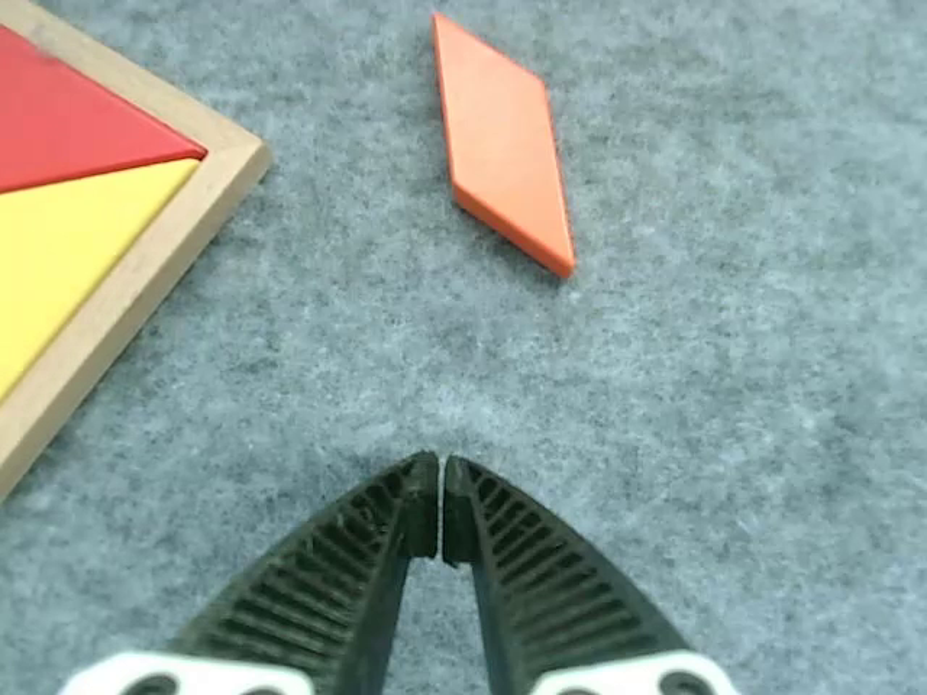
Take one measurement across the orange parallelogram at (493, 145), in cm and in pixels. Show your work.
Actual size ~ 2.5 cm
Edge pixels: (449, 153), (554, 136)
Apparent size = sqrt((554 - 449)**2 + (153 - 136)**2) = 106 px
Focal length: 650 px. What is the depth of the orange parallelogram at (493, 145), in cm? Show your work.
Distance from the camera = focal length * actual size / apparent size = 650 * 2.5 / 106 = 15.3 cm
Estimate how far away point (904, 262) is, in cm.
15.2
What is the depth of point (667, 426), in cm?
14.5
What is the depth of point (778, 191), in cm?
15.9
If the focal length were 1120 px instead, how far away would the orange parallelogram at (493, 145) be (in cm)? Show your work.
Distance from the camera = focal length * actual size / apparent size = 1120 * 2.5 / 106 = 26.4 cm
